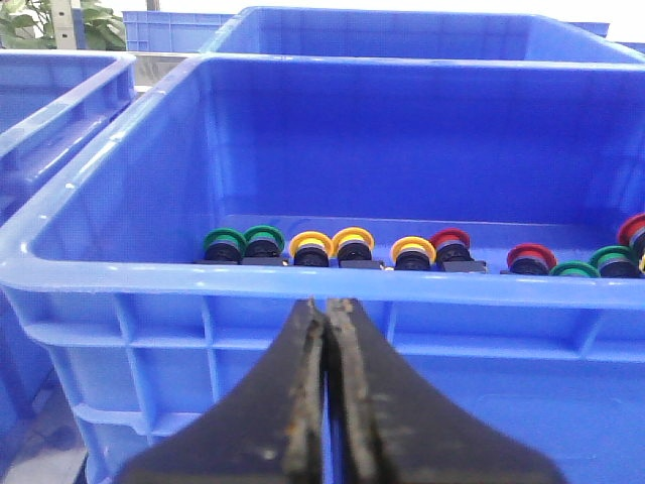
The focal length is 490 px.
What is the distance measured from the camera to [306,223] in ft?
1.636

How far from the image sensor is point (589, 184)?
1.587 ft

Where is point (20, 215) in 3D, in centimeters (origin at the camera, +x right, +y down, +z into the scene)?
(-11.9, -0.2, 19.6)

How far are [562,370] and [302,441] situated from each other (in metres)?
0.156

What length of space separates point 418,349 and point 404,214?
1.092 feet

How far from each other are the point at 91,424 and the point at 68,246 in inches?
2.96

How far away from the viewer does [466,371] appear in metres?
0.188

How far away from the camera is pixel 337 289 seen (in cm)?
16.4

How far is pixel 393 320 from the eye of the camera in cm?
17.1

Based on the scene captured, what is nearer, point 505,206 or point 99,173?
point 99,173

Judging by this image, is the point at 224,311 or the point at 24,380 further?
the point at 24,380

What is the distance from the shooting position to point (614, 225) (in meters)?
0.496

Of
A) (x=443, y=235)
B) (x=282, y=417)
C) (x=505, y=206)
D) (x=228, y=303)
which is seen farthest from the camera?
(x=505, y=206)

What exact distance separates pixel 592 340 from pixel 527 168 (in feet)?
1.075

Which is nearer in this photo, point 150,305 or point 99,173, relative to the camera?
point 150,305

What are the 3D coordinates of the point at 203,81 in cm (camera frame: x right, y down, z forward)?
(-10.2, -11.7, 41.9)

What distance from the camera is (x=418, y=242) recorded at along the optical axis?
0.422 m

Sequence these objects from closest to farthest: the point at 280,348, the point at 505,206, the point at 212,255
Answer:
the point at 280,348
the point at 212,255
the point at 505,206

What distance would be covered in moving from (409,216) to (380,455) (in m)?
0.451

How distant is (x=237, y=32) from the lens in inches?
23.32

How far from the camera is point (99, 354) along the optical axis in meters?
0.186

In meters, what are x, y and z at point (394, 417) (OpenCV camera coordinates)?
(0.010, 0.027, 0.068)

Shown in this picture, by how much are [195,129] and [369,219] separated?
0.197m
